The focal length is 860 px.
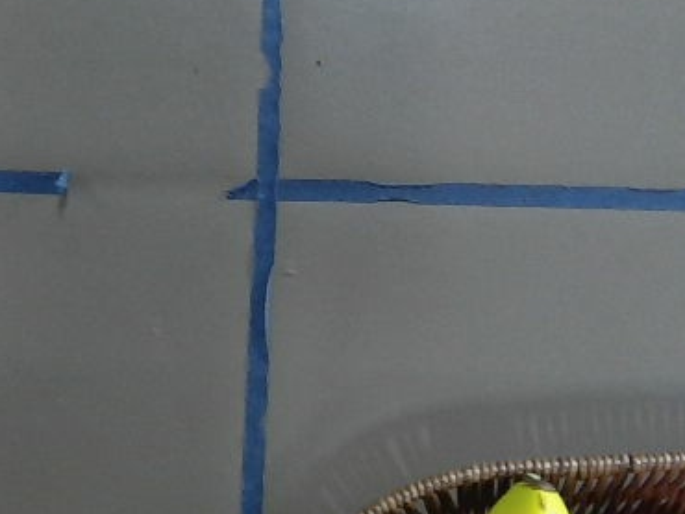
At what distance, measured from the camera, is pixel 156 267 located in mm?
377

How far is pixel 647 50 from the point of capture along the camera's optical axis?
394mm

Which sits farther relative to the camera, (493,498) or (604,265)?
(604,265)

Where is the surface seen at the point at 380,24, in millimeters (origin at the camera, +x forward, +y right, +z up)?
(389, 17, 104)

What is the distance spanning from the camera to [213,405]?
37.4 cm

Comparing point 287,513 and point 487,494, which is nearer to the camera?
point 487,494

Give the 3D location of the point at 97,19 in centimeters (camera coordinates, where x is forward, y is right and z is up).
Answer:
(38.3, -11.0, 10.7)

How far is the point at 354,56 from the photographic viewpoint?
387mm

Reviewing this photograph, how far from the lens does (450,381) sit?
379 millimetres

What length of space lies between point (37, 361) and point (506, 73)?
245 mm

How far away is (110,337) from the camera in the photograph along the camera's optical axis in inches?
14.71

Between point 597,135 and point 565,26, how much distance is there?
0.167 ft

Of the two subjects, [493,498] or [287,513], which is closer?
[493,498]

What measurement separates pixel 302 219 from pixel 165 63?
93 mm

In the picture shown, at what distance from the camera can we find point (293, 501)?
0.372 metres

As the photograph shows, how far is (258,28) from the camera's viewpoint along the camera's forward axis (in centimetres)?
38.6

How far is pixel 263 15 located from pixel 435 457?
0.211m

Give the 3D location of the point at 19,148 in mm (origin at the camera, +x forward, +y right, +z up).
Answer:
(378, -145, 49)

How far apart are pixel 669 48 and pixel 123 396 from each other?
0.288 metres

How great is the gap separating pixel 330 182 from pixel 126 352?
0.387 feet

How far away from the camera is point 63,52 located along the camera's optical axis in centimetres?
38.1
